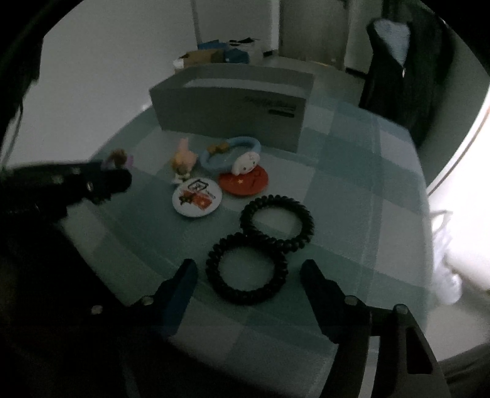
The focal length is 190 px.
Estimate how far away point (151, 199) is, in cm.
15.2
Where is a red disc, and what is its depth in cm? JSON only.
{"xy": [252, 183], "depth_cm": 15.1}
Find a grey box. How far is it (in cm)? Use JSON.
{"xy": [213, 100], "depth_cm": 15.5}
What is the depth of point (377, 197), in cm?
14.7
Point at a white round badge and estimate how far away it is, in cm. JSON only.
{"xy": [198, 197], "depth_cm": 14.4}
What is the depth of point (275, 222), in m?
0.137
